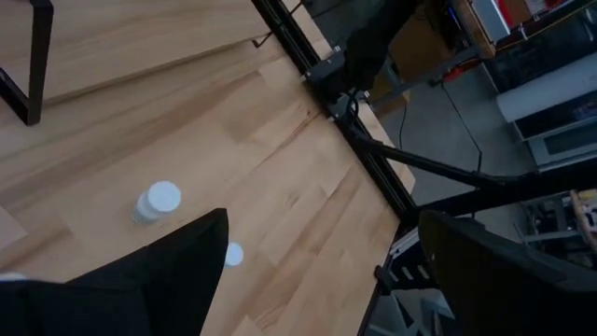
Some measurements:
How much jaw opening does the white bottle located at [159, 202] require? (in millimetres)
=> 33 mm
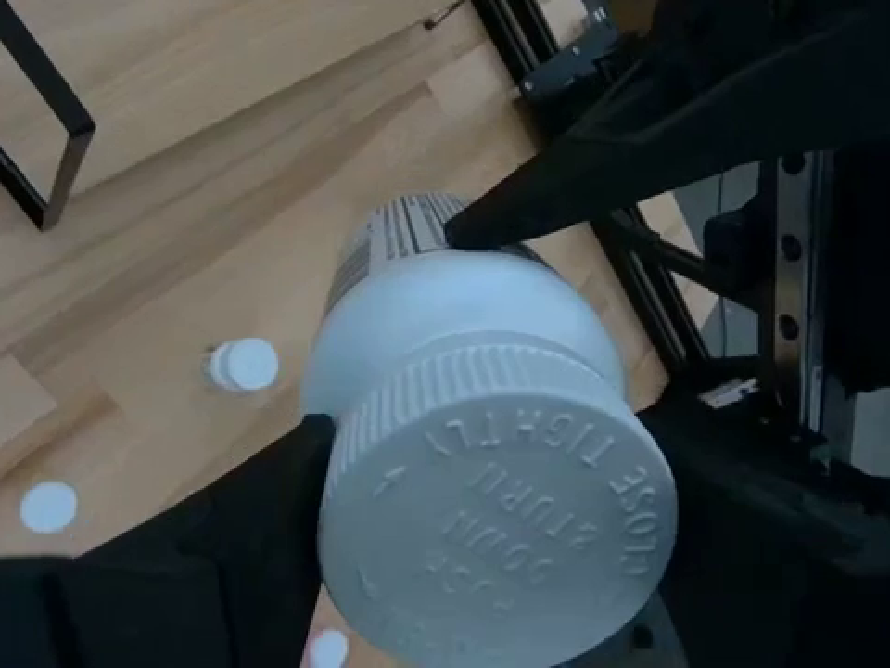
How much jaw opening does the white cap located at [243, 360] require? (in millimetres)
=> 44 mm
